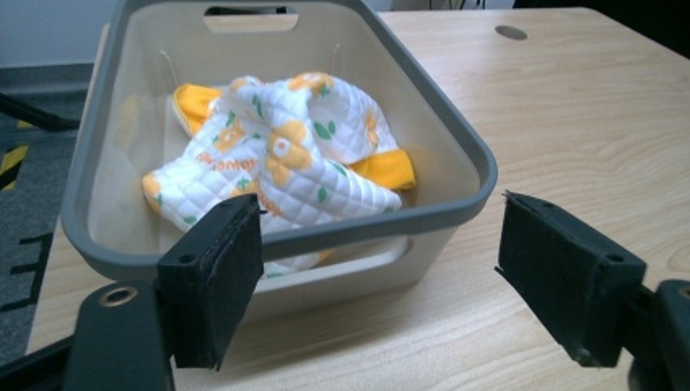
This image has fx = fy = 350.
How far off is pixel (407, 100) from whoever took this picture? Approximately 25.0 centimetres.
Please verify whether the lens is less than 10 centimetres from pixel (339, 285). Nope
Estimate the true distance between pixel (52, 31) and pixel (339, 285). Best guess: 148.3 centimetres.
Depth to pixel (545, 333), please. I'd say 21.6 centimetres.
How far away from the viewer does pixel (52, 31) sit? Maybe 115.4 centimetres.
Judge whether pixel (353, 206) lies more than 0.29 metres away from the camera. Nope
